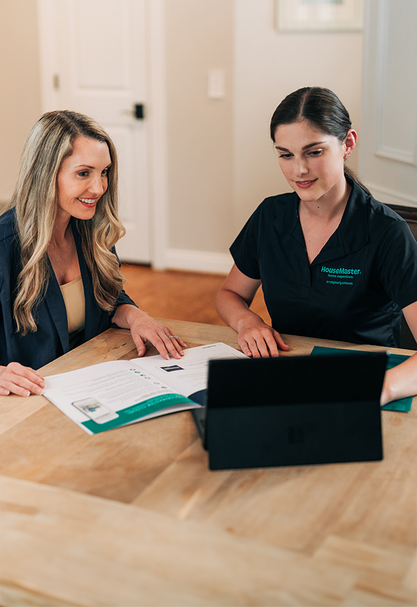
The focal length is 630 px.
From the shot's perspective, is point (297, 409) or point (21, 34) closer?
point (297, 409)

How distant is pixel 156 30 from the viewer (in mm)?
4129

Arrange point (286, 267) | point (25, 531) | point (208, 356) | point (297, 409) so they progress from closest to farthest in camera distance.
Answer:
point (25, 531) < point (297, 409) < point (208, 356) < point (286, 267)

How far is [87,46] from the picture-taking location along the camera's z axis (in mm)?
4324

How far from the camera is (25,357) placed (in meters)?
1.63

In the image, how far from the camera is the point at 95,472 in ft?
3.31

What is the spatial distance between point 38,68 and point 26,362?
11.4 feet

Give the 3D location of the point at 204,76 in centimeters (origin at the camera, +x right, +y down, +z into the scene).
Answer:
(-2, -148, 412)

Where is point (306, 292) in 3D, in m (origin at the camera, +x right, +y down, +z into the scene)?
(0.26, -0.03, 1.67)

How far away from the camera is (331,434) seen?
1.03 metres

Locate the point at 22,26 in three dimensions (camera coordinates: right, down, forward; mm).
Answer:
(-1290, -1917, 4387)

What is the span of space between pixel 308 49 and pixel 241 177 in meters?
0.88

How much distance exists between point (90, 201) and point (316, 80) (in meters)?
2.69

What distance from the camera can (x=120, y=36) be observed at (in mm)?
4219

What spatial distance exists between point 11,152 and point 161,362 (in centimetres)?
369

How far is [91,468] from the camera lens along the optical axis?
3.35 ft

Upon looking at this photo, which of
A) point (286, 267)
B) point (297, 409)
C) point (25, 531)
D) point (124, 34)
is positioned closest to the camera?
point (25, 531)

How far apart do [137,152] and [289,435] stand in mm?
3681

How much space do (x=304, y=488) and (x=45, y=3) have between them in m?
4.29

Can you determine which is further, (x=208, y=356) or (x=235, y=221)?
(x=235, y=221)

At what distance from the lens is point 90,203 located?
166cm

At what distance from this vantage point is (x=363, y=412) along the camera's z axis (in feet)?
3.39

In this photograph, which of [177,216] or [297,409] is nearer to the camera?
[297,409]
